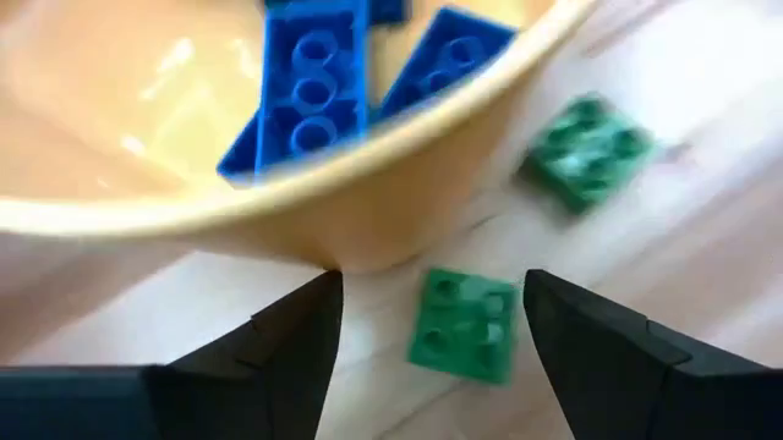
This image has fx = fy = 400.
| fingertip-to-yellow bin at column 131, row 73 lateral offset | 5.3 inches to the left |
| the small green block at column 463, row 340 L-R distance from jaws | 0.4 inches to the right |
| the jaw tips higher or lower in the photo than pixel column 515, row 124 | lower |
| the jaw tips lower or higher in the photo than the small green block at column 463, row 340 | higher |
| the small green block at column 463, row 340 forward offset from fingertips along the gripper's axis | 0.3 inches |
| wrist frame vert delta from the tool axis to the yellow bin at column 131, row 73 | 2.3 inches up |
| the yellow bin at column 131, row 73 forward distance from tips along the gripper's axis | 4.0 inches |
